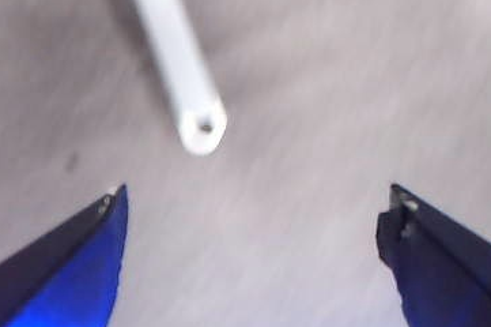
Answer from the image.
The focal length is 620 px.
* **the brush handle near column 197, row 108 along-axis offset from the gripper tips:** 17 cm
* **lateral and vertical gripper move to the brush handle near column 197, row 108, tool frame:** Left: 3 cm, down: 4 cm
